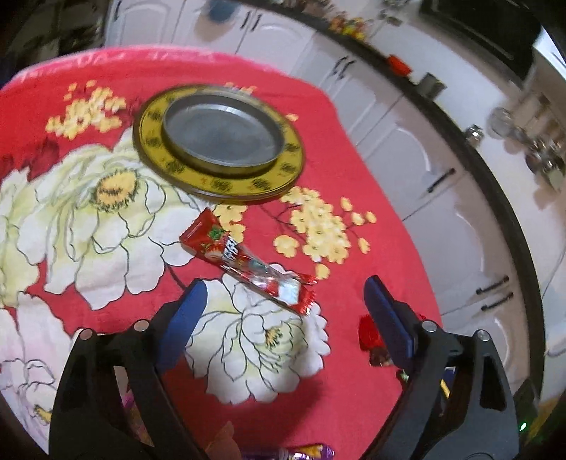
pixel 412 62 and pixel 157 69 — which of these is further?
pixel 412 62

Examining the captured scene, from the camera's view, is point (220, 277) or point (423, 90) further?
point (423, 90)

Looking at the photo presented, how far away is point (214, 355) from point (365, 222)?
0.21 meters

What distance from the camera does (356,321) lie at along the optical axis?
7.25 inches

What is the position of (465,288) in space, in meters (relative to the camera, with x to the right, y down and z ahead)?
(0.598, 0.209, 0.507)

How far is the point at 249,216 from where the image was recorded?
0.606ft

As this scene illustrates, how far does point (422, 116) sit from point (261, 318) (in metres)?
0.83

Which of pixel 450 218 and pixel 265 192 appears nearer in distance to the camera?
pixel 265 192

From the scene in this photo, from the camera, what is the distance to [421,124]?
612mm

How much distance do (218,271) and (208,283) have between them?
13 mm

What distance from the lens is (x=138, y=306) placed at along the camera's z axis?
0.11 m

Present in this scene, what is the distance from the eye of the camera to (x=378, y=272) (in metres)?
0.22

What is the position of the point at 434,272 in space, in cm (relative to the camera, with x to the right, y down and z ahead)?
(52.9, 16.5, 61.5)

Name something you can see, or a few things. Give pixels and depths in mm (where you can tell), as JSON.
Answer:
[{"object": "long red snack wrapper", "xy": [248, 262], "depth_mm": 145}, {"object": "red flowered tablecloth", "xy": [105, 88]}]

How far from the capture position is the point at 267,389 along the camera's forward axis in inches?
4.77

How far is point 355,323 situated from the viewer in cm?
18.3

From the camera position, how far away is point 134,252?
12.0 cm

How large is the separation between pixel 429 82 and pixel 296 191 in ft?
3.74
